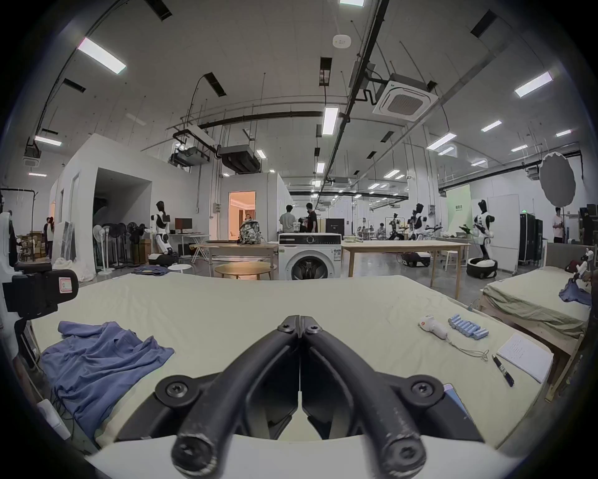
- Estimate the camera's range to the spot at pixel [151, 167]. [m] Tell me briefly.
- The spot at pixel [151, 167] sits 3.704 meters from the camera.
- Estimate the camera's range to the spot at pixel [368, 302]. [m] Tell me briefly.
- The spot at pixel [368, 302] sits 0.739 meters from the camera.
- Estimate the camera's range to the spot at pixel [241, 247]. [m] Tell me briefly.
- The spot at pixel [241, 247] sits 1.735 meters from the camera.
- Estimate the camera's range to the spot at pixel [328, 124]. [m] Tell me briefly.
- The spot at pixel [328, 124] sits 3.699 meters from the camera.
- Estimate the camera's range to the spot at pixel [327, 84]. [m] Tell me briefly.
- The spot at pixel [327, 84] sits 3.891 meters from the camera.
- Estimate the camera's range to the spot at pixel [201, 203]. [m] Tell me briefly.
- The spot at pixel [201, 203] sits 5.856 meters from the camera.
